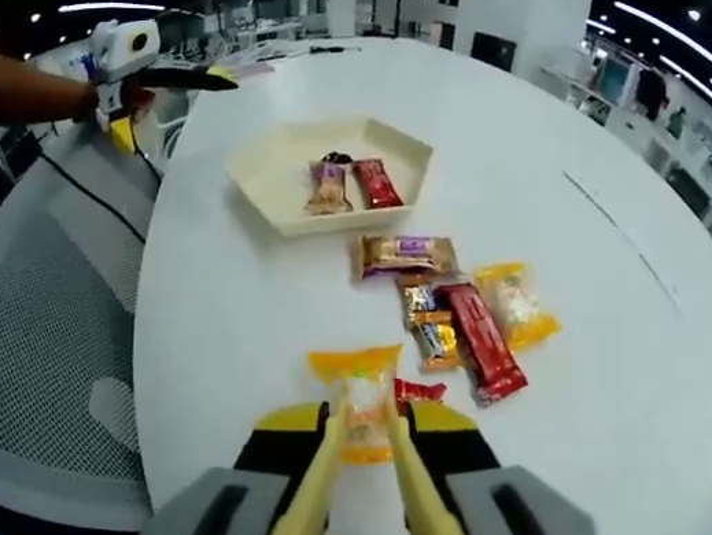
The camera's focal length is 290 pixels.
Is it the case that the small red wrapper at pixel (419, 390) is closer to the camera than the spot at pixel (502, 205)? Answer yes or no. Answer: Yes
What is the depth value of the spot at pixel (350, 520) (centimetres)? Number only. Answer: 11.7
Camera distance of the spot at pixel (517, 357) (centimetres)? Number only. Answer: 18.0
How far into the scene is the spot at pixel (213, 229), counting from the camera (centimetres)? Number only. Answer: 26.2
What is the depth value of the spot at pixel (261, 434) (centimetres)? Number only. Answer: 7.6
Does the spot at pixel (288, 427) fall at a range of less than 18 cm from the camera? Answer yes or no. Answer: Yes
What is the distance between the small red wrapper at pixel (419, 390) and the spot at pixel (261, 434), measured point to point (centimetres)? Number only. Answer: 11.1
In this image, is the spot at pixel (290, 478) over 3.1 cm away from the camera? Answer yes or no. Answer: Yes
